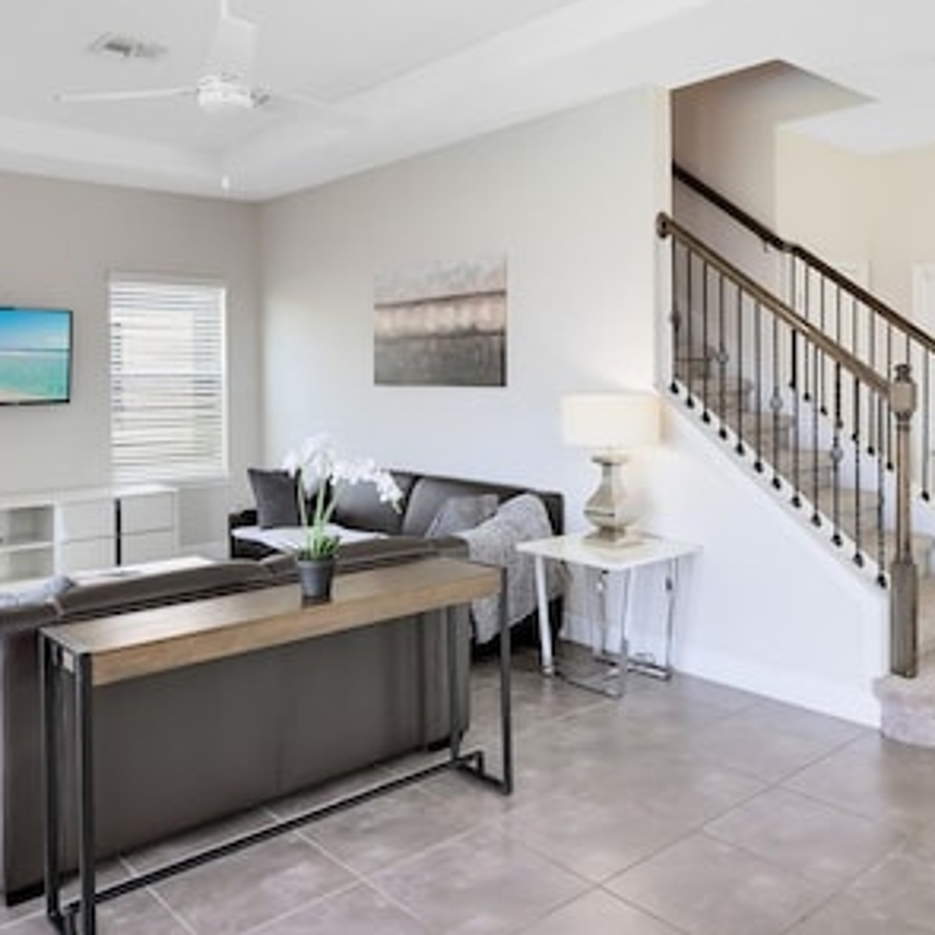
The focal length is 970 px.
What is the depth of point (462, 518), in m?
5.299
